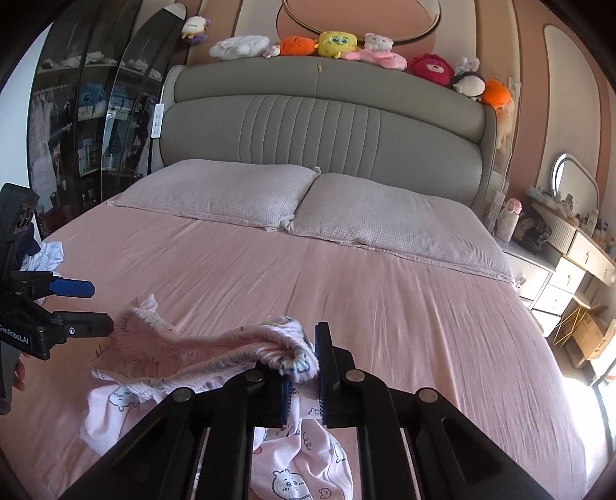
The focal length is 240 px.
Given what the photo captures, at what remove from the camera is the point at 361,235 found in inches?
21.96

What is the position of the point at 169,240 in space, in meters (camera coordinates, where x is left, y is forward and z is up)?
(0.328, 0.491, 0.064)

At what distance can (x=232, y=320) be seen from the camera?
32.4 cm

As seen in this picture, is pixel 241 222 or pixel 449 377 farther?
pixel 241 222

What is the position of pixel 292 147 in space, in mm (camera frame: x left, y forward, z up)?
(57, 824, 459)

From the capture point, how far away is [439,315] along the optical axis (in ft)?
1.252

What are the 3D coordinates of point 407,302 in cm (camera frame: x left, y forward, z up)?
(-18.5, 40.9, -6.4)

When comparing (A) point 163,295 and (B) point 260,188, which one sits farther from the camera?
(B) point 260,188

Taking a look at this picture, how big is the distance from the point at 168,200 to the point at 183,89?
725 mm

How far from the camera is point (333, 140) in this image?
2.592 feet

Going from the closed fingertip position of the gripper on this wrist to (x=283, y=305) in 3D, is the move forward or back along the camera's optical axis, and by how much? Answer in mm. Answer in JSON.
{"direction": "forward", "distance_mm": 240}

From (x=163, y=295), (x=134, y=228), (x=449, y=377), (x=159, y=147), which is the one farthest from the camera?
(x=159, y=147)

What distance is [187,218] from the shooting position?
60.6 centimetres

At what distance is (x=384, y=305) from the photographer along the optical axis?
397 millimetres

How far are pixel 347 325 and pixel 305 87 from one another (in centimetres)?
91.7

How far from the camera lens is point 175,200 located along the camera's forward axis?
2.017 ft

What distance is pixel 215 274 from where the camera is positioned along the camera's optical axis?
406 mm

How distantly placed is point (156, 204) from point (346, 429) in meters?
0.755

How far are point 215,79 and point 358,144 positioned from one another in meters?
0.735

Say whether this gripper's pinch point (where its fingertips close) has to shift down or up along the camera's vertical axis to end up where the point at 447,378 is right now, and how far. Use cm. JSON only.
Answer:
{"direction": "down", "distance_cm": 11.8}

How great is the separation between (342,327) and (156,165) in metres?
1.186

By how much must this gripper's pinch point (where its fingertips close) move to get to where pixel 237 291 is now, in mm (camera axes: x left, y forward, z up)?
(116, 249, -2)

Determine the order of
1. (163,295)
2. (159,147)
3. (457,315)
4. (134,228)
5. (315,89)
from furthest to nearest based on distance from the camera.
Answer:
1. (159,147)
2. (315,89)
3. (134,228)
4. (457,315)
5. (163,295)

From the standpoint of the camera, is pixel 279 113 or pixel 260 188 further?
pixel 279 113

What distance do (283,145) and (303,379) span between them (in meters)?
0.904

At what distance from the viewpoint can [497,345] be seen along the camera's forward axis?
0.314m

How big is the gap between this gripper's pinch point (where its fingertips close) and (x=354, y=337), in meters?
0.220
